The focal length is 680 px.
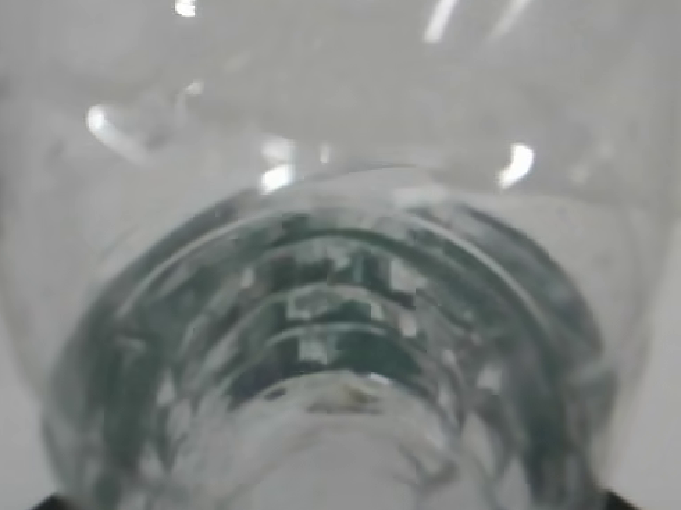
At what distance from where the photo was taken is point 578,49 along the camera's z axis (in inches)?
17.71

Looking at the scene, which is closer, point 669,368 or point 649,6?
point 669,368

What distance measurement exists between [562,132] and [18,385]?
370 mm

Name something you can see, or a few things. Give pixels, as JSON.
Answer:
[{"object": "Nongfu Spring water bottle", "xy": [328, 313]}]

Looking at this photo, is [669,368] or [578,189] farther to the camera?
[578,189]

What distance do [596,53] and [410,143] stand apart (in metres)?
0.13

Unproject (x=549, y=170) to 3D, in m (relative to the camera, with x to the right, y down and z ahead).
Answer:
(0.145, -0.059, 0.477)

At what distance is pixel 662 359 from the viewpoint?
0.36 metres

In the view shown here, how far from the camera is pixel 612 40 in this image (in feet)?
1.47

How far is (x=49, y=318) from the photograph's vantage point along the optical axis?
0.36 m

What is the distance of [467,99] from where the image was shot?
465mm

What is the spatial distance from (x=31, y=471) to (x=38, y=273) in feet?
0.46

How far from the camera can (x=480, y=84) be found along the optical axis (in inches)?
18.19

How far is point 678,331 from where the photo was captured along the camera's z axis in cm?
38.4

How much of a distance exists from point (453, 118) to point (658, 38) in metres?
0.14

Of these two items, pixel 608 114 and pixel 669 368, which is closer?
pixel 669 368

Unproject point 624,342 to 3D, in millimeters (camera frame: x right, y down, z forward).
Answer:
(153, 47, 372)

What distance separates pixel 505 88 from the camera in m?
0.46
